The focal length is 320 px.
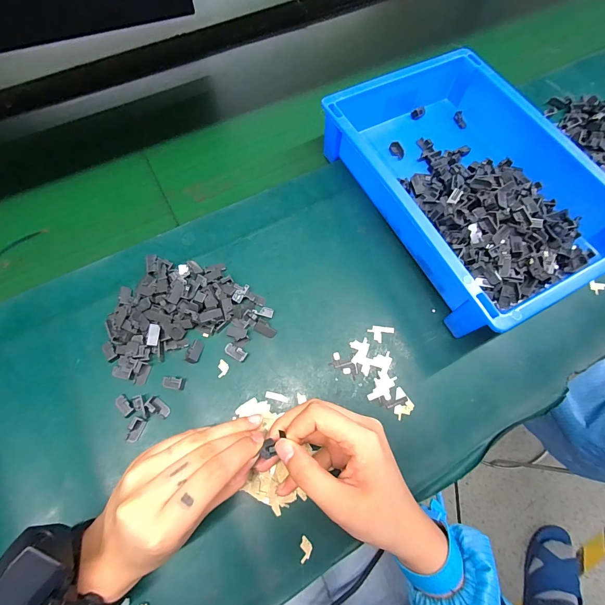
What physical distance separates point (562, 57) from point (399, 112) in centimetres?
31.7

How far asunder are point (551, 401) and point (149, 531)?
0.35m

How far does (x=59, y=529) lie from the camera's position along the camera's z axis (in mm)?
204

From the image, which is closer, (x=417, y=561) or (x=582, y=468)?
(x=417, y=561)

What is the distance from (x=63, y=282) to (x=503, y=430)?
0.46 metres

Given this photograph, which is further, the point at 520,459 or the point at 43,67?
the point at 520,459

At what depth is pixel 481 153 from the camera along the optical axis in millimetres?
402

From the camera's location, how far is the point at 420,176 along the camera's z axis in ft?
1.26

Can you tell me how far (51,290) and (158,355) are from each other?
5.54 inches

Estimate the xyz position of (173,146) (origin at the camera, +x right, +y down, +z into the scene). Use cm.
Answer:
(-17.3, -20.9, 43.2)

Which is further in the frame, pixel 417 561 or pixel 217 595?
pixel 217 595

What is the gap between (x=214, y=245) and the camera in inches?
14.08

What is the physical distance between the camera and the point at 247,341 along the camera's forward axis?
1.059ft

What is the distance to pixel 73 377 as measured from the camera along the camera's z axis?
306 millimetres

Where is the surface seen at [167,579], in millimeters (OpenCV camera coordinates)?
(-108, 223, 259)

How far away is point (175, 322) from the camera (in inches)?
12.50

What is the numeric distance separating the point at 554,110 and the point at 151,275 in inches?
22.20

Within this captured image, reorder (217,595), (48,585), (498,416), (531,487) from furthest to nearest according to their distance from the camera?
(531,487) → (498,416) → (217,595) → (48,585)

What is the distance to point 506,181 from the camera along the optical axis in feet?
1.22

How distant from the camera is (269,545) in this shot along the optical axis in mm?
266

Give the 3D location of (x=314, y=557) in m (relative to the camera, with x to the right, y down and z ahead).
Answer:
(0.010, 0.210, 0.265)

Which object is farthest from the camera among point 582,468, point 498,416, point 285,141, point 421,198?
point 582,468

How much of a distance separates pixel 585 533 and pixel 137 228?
1298mm
